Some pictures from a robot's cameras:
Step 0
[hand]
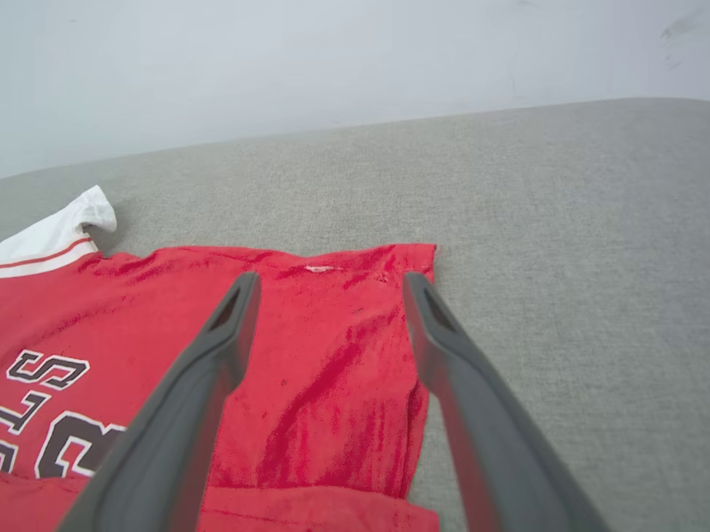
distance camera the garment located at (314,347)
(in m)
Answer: 0.217 m
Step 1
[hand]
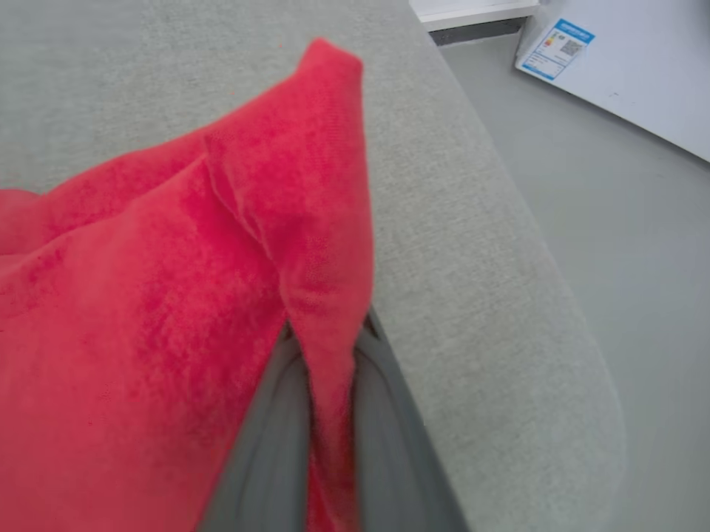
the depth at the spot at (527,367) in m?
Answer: 0.182 m
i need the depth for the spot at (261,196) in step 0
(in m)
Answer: 0.342 m
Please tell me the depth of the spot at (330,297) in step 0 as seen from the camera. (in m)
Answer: 0.239 m
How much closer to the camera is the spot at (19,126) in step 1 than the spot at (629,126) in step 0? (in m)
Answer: 0.186 m
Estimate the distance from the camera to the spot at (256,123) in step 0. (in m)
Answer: 0.610 m
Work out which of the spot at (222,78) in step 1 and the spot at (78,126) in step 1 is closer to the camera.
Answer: The spot at (78,126) in step 1
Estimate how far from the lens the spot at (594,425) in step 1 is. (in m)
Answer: 0.180 m
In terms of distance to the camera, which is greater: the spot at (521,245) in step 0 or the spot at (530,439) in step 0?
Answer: The spot at (521,245) in step 0
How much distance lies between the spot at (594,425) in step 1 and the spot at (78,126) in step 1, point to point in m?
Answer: 0.290 m
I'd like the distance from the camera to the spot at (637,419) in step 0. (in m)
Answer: 0.178 m
